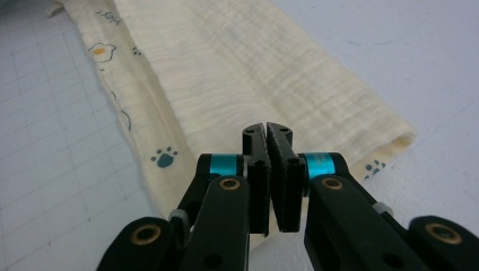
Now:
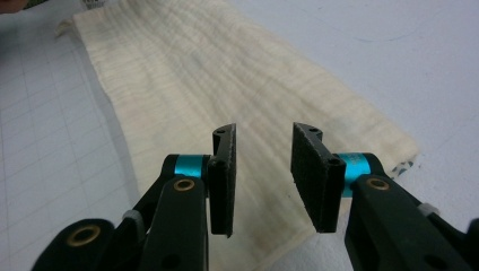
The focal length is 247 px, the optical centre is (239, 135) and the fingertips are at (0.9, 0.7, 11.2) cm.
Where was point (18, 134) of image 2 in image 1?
[8, 117]
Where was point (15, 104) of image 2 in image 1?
[4, 85]
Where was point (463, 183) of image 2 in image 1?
[428, 184]
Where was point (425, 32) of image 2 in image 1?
[410, 38]
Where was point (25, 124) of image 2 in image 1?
[15, 107]
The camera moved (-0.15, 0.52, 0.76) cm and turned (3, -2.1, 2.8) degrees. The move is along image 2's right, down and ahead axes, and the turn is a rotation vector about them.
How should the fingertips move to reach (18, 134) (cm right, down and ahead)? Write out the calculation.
Match in image 1: (8, 117)
Lens distortion: small
Without the rotation = (8, 117) rotated by (-3, 2.1, -2.8) degrees = (24, 141)
Parallax in y = 141 - 134 = 7 px, too small to triangulate
Depth by eye ~ 19.3 cm
Right of the camera ~ -17.5 cm
Down from the camera ~ 0.0 cm
Offset = (right, down, depth) - fingertips = (-17.5, 0.0, 19.3) - (0.9, 0.7, 11.2) = (-18.4, -0.7, 8.1) cm
Between the fingers? no
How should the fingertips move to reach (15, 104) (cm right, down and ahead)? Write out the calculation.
Match in image 1: (4, 85)
Lens distortion: small
Without the rotation = (4, 85) rotated by (-3, 2.1, -2.8) degrees = (21, 111)
Parallax in y = 111 - 104 = 7 px, too small to triangulate
Depth by eye ~ 21.4 cm
Right of the camera ~ -19.6 cm
Down from the camera ~ -2.7 cm
Offset = (right, down, depth) - fingertips = (-19.6, -2.7, 21.4) - (0.9, 0.7, 11.2) = (-20.5, -3.4, 10.2) cm
Between the fingers? no
